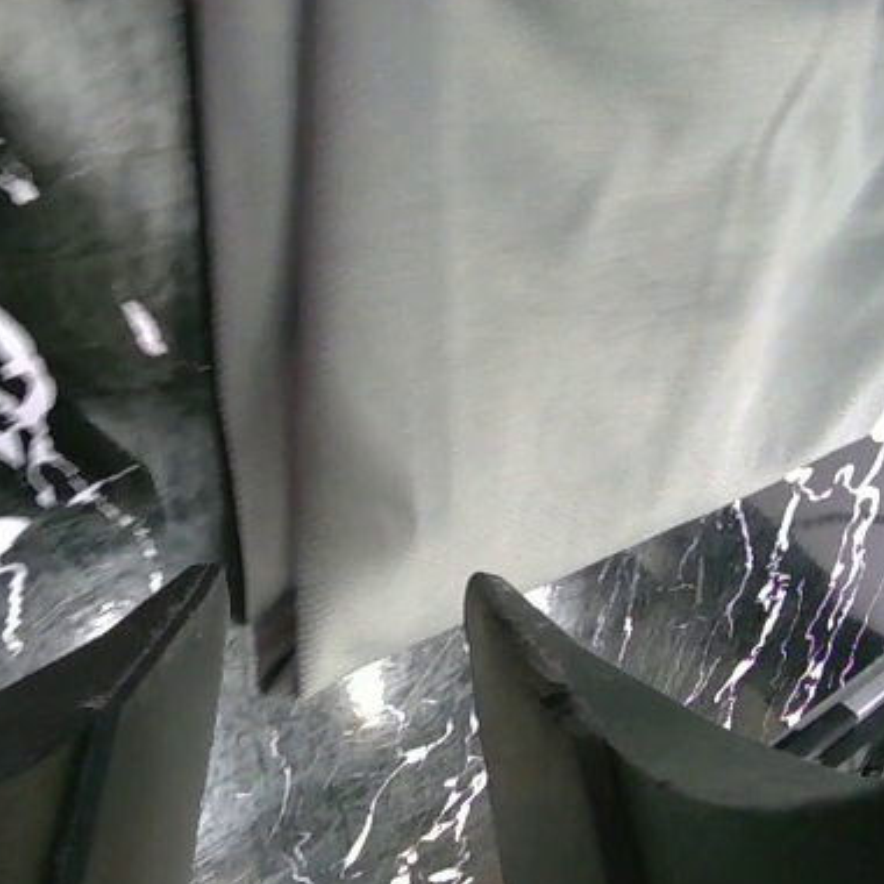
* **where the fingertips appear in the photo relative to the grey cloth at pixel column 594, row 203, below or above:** below
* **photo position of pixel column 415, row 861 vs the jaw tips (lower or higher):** lower
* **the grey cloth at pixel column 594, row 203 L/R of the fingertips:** right
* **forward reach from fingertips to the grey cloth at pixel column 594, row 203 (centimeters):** 6
